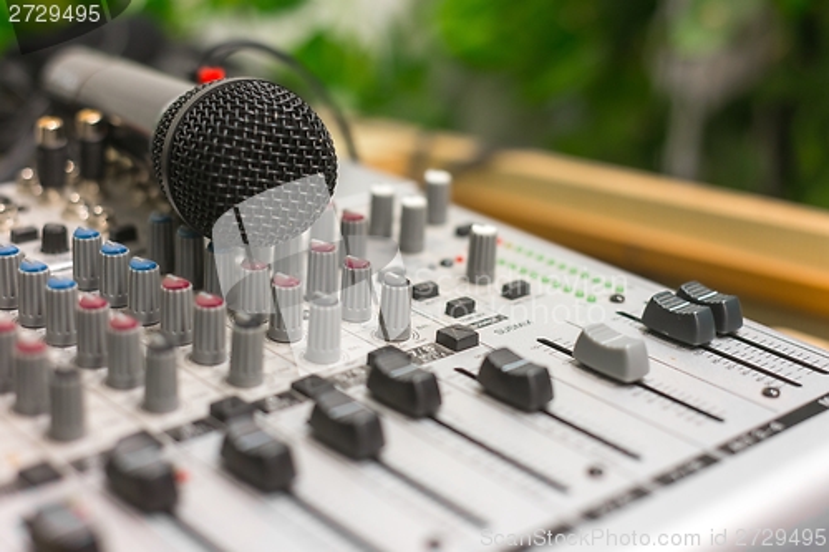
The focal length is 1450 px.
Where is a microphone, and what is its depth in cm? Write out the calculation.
Location: (213, 145)
Endpoints: (53, 58), (325, 204)
Size in the image = sqrt((325 - 53)^2 + (204 - 58)^2) = 309 px
Actual size ≈ 8.3 cm
Depth = focal length * actual size / size in the image = 1450 * 8.3 / 309 = 38.9 cm
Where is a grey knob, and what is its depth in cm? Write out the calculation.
Location: (161, 377)
Endpoints: (159, 334), (161, 413)
Size in the image = sqrt((161 - 159)^2 + (413 - 334)^2) = 79 px
Actual size ≈ 1.8 cm
Depth = focal length * actual size / size in the image = 1450 * 1.8 / 79 = 33.0 cm
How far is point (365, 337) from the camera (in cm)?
38.1
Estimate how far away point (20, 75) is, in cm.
56.3
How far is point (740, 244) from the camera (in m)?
0.518
